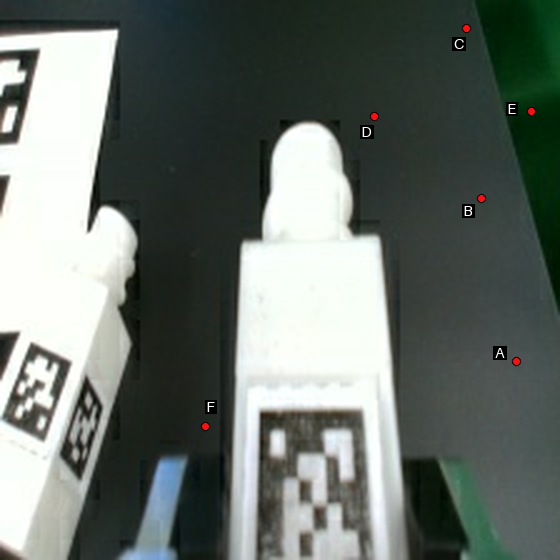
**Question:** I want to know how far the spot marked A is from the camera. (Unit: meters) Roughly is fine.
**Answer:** 0.19 m

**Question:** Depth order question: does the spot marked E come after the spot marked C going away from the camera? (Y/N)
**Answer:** Y

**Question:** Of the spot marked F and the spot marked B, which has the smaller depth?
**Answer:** the spot marked F

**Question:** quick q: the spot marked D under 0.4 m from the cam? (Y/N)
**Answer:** Y

